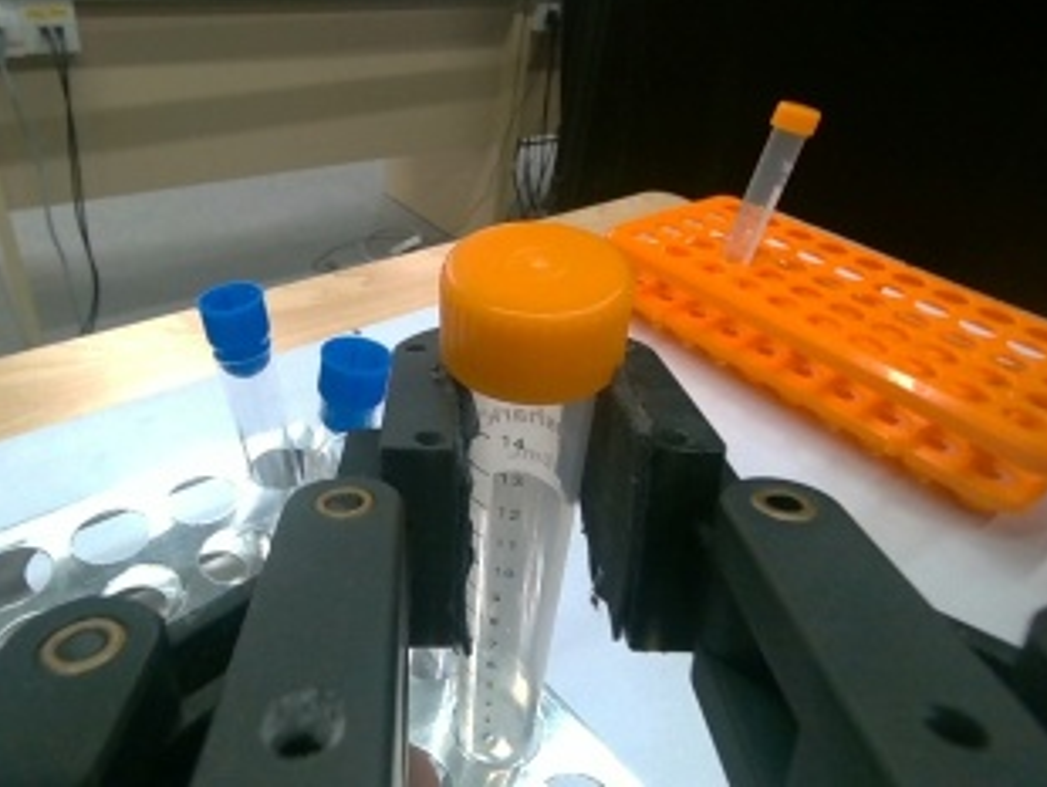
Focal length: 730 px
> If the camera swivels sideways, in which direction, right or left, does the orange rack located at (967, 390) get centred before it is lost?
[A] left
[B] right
[B] right
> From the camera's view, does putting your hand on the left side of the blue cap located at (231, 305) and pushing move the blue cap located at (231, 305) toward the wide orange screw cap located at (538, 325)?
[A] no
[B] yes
[B] yes
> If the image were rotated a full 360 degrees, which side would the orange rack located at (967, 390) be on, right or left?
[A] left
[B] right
[B] right
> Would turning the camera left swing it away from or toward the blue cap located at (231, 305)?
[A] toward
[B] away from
[A] toward
